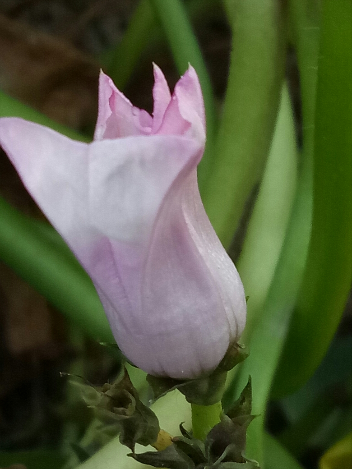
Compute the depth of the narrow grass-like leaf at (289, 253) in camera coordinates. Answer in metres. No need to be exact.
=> 0.12 metres.
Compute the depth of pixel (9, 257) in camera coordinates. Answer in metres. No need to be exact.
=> 0.13 metres.
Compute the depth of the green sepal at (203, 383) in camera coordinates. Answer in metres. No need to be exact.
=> 0.09 metres.
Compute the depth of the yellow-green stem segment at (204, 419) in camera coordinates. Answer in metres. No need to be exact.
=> 0.09 metres.
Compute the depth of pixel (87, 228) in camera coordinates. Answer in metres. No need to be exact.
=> 0.07 metres.
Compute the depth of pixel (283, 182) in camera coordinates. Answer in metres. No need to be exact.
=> 0.14 metres.
